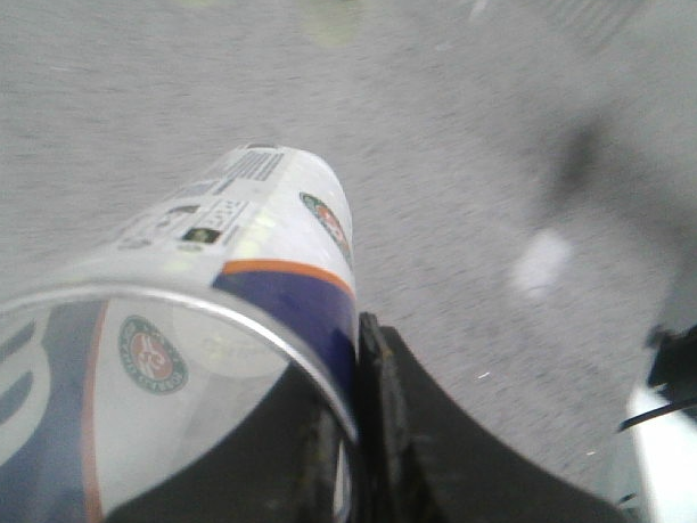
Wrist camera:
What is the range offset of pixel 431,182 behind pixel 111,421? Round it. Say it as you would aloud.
thirty centimetres
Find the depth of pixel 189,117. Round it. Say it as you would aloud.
forty centimetres
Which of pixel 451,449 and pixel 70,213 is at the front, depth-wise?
pixel 451,449
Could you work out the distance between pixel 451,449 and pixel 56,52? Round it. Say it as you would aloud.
forty-two centimetres
